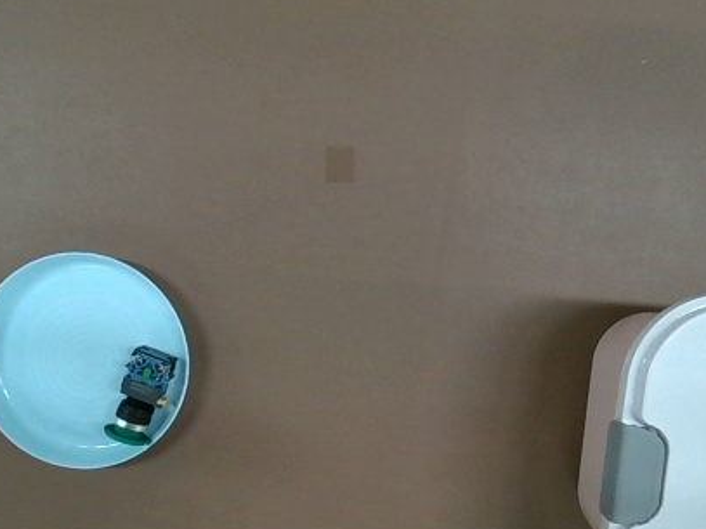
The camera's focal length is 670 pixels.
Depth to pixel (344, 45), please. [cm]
57.2
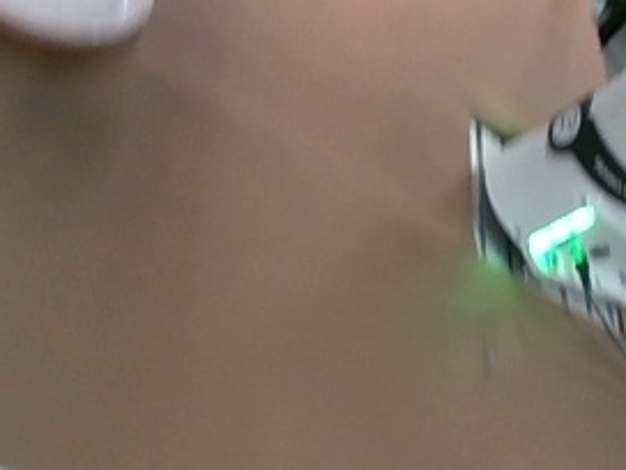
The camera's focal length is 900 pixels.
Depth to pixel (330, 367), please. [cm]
69.6
